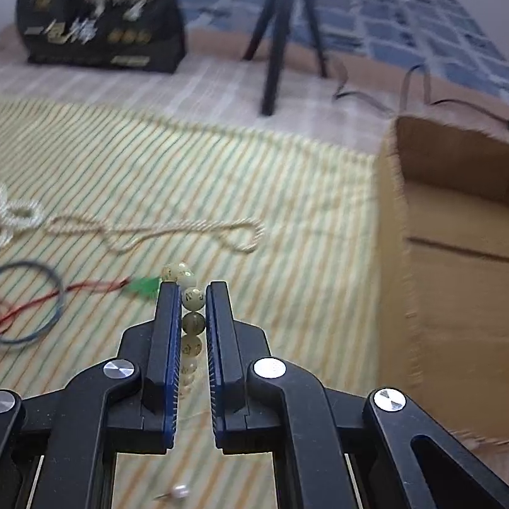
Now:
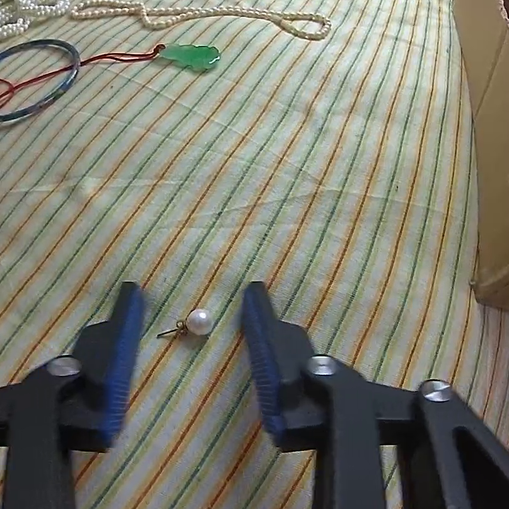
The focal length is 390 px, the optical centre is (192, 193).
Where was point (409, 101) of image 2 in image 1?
[323, 304]
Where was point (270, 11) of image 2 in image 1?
[211, 222]
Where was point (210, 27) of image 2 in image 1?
[164, 249]
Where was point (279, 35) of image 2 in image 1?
[220, 253]
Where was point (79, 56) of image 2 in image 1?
[61, 281]
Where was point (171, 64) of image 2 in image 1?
[136, 296]
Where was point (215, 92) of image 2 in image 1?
hidden
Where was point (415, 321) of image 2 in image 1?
hidden
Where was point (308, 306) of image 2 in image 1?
[245, 475]
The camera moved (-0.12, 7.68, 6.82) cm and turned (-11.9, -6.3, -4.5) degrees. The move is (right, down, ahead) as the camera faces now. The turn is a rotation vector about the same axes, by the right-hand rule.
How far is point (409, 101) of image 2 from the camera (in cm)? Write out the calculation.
Same point in image 1: (323, 304)
Lens distortion: too large to triangulate
Estimated depth ≈ 16.9 cm
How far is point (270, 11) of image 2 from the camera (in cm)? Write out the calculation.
Same point in image 1: (211, 222)
Lens distortion: too large to triangulate
Estimated depth ≈ 21.8 cm
